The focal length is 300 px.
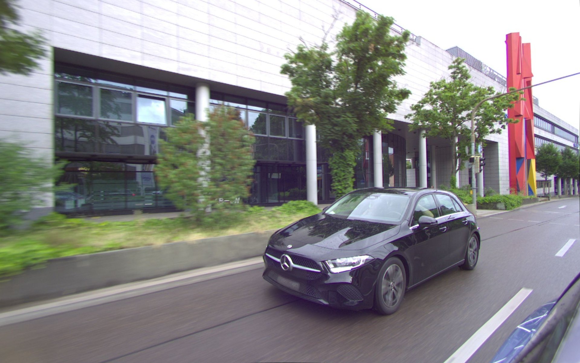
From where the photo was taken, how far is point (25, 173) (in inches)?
243

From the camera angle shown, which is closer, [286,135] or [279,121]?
[286,135]

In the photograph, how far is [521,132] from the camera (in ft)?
95.5

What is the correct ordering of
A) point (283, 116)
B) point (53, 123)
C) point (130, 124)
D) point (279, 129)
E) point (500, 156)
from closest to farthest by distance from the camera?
point (53, 123), point (130, 124), point (283, 116), point (279, 129), point (500, 156)

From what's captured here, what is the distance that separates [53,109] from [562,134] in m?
88.5

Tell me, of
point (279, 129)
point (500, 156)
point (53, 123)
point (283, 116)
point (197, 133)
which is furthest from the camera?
point (500, 156)

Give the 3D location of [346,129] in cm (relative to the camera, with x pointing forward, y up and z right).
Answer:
(1145, 180, 231)

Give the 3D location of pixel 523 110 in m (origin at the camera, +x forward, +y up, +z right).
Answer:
(28.88, 6.22, 22.88)

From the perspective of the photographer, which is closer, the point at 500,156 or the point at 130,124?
the point at 130,124

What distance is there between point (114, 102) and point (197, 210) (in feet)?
28.7

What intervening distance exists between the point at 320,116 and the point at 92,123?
9.60 m

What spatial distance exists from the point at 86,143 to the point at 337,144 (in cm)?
1053

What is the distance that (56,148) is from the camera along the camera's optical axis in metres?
12.0

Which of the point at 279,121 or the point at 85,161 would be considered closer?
the point at 85,161

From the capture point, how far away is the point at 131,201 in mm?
15735

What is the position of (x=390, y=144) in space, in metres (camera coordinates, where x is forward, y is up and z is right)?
(30.96, 3.38, 10.80)

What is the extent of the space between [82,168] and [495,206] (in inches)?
899

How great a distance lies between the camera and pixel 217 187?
6.99m

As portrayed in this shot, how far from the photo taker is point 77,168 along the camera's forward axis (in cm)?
1432

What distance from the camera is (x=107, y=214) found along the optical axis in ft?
49.3

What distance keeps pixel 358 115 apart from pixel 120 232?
9.58m

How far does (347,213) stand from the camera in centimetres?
507

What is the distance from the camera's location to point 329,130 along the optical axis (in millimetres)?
11614
